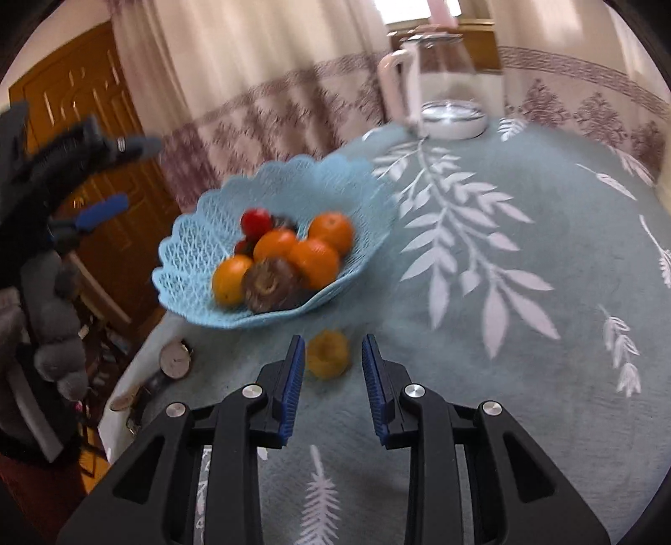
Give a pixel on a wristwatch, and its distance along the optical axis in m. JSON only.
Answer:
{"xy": [176, 359], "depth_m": 0.180}

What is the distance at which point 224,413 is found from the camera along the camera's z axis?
6.3 centimetres

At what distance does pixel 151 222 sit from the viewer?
1.379 m

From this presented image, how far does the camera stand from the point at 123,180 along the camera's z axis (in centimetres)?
114.8

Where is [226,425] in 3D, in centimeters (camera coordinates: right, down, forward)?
(-3.0, 4.1, 5.8)

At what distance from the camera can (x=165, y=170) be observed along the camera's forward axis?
3.862 ft

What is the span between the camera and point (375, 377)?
0.086 metres

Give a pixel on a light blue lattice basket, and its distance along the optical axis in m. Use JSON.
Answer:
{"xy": [201, 235], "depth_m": 0.250}

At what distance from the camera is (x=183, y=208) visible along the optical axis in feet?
4.441

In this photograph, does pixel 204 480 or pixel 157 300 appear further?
pixel 157 300

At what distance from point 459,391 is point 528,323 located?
69 mm

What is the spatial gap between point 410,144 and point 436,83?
12.91 inches

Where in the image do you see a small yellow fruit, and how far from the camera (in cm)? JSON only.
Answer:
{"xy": [328, 354], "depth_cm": 14.4}

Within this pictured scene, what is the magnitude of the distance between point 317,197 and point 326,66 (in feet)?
1.747

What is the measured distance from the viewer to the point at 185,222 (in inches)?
9.38

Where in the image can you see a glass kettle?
(445, 80)

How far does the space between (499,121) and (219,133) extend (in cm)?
111.2

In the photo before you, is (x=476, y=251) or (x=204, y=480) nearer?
(x=204, y=480)

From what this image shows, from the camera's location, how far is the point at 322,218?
0.213m

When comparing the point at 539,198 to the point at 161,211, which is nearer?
the point at 539,198

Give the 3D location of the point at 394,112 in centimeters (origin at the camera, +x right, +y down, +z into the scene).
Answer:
(9.7, -26.3, 34.6)
